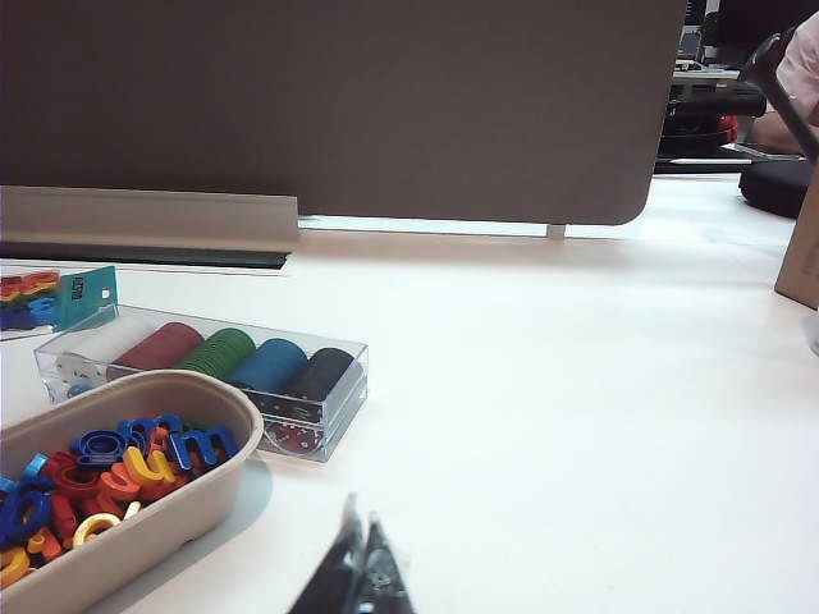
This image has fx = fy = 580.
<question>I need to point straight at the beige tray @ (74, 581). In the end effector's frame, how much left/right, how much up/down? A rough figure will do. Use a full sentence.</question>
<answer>The in-plane displacement from the gripper axis to the beige tray @ (74, 581) amounts to 14 cm to the left and 15 cm down.</answer>
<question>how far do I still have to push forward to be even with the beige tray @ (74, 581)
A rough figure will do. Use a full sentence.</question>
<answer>In the gripper's forward direction, the gap from the tips to the beige tray @ (74, 581) measures 8 cm.</answer>
